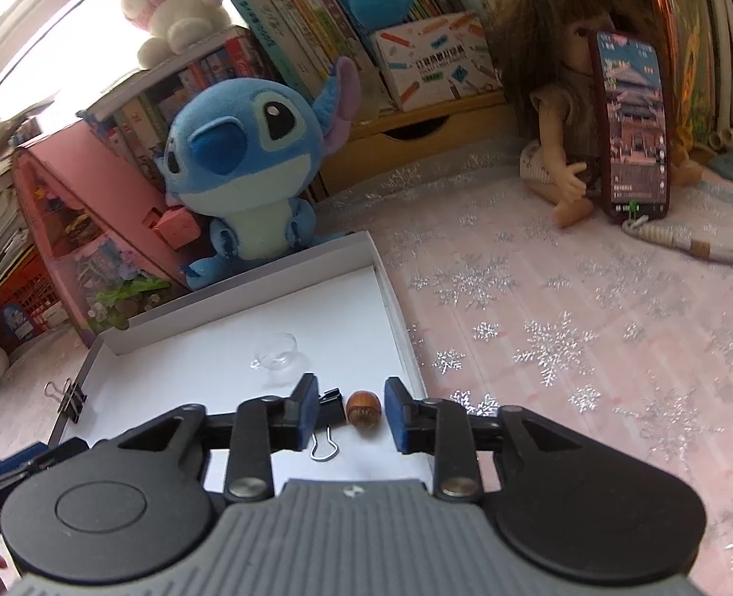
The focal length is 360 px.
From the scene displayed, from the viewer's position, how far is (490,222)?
301 millimetres

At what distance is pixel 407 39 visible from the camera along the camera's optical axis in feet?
0.990

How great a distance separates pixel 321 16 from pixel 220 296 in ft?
1.083

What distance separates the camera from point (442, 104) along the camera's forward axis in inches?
13.48

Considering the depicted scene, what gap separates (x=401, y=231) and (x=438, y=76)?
0.589 feet

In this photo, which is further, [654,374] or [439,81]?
[439,81]

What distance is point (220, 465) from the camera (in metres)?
0.177

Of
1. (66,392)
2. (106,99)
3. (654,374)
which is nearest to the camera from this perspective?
(654,374)

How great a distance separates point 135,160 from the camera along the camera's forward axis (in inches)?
13.78

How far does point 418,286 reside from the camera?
267 mm

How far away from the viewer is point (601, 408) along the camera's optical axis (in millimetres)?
154

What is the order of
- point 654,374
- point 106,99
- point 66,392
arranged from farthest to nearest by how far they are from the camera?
point 106,99, point 66,392, point 654,374

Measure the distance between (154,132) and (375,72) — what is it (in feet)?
0.894

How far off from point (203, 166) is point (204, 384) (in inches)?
6.63

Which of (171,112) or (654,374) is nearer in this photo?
(654,374)

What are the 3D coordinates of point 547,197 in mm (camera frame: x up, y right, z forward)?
(91, 166, 294)

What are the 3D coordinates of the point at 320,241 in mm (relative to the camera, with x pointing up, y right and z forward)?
(51, -41, 318)

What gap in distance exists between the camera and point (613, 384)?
16.0 centimetres

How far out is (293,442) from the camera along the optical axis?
9.2 centimetres

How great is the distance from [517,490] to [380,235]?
29.2cm

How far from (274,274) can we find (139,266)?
0.143 metres

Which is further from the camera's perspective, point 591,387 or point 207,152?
point 207,152

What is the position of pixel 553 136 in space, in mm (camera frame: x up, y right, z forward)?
(146, 171, 275)
